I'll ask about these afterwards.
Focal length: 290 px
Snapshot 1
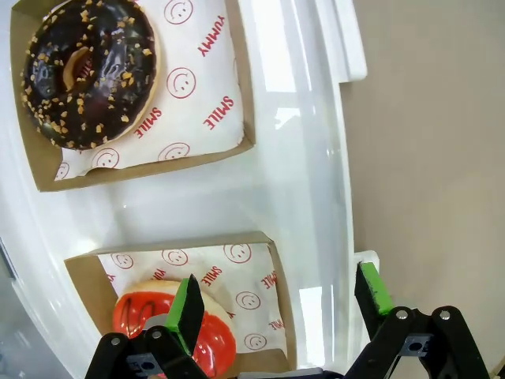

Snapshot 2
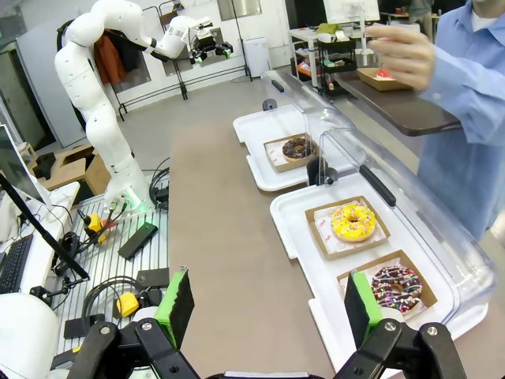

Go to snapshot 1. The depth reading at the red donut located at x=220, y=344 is 17.5 centimetres.
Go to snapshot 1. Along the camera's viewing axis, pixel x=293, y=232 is 17.6 centimetres out.
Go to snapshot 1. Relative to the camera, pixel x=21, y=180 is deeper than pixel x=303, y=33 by 3.8 centimetres.
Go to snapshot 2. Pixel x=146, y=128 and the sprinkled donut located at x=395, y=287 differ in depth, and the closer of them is the sprinkled donut located at x=395, y=287.
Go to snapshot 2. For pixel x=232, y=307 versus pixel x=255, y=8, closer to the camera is pixel x=232, y=307.
